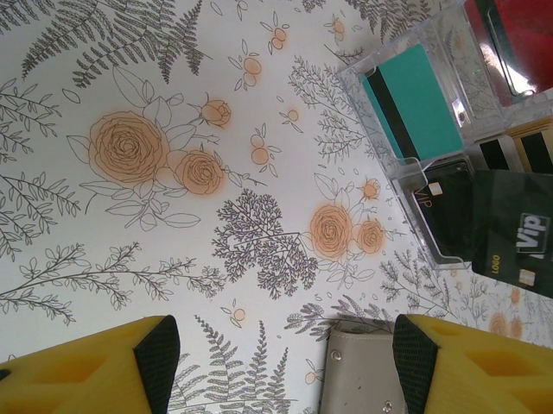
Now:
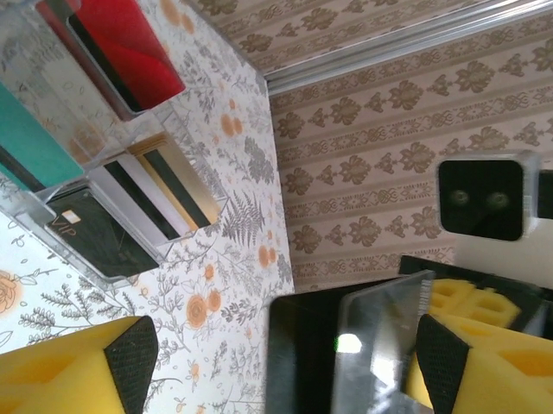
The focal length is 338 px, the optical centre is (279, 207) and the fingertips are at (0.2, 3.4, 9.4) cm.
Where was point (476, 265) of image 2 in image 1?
out of view
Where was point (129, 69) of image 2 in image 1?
[532, 54]
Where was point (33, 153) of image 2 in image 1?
[424, 122]
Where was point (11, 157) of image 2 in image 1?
[402, 125]
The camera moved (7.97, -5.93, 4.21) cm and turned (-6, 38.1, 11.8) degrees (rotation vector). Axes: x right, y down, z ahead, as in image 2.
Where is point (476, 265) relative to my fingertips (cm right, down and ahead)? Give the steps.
In image 1: out of view, so can't triangulate
Depth by eye: about 18.3 cm
Right of the camera = (x - centre x) * depth / focal length = (476 - 279) * 18.3 / 338 = 10.7 cm
Down from the camera = (y - centre y) * depth / focal length = (265 - 207) * 18.3 / 338 = 3.1 cm
Offset = (right, down, depth) - fingertips = (10.7, 3.1, 18.3) - (0.2, 3.4, 9.4) = (10.5, -0.3, 8.9) cm
Between the fingers? no
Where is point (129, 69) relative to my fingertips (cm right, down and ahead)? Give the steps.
In image 1: (532, 54)
Lens distortion: small
Corrected for the turn = (532, 54) rotated by (6, -38.1, -11.8) degrees = (245, 21)
Shift in x = 245 - 129 = 116 px
Pixels from centre = 245 - 279 = -34 px
Depth = (focal length * move right - pixels from centre * move ahead) / shift = (338 * 7.97 - (-34) * 4.21) / 116 = (2693.86 - (-143.14)) / 116 = 2837 / 116 = 24.5 cm
Right of the camera: about -11.0 cm
Down from the camera: about -10.1 cm
Offset = (right, down, depth) - fingertips = (-11.0, -10.1, 24.5) - (0.2, 3.4, 9.4) = (-11.2, -13.5, 15.1) cm
Between the fingers? no
